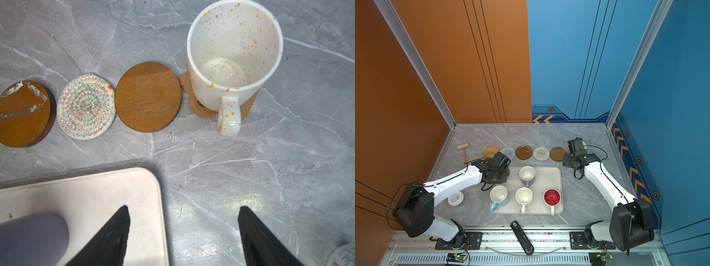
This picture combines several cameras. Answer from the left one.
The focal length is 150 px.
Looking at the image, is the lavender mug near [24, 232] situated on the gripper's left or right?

left

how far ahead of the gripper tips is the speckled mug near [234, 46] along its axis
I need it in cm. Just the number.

16.6

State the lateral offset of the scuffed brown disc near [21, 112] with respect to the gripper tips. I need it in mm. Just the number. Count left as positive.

278

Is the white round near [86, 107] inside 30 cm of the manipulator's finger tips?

Yep

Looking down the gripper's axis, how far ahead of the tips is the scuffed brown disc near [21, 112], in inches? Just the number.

7.1

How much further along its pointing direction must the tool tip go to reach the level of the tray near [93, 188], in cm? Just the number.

10.8

